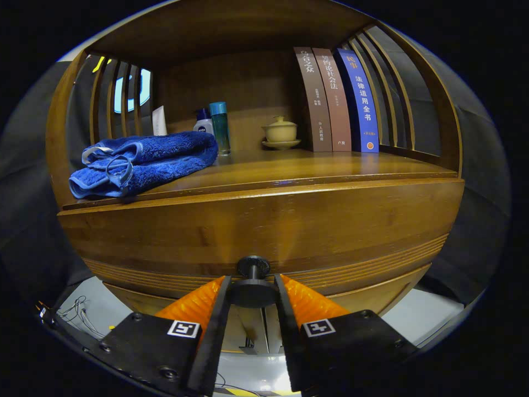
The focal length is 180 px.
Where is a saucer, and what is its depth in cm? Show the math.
Position in the image: (279, 145)
Endpoints: (264, 145), (296, 144)
Span in the image = √((296 - 264)² + (145 - 144)²) = 32 px
Real span ≈ 6.6 cm
Depth = focal length · real span / span in the image = 180 · 6.6 / 32 = 37.1 cm
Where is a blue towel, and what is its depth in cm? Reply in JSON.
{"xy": [144, 171], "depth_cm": 13.9}
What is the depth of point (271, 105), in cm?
38.9
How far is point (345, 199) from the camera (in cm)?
11.2
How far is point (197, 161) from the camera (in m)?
0.221
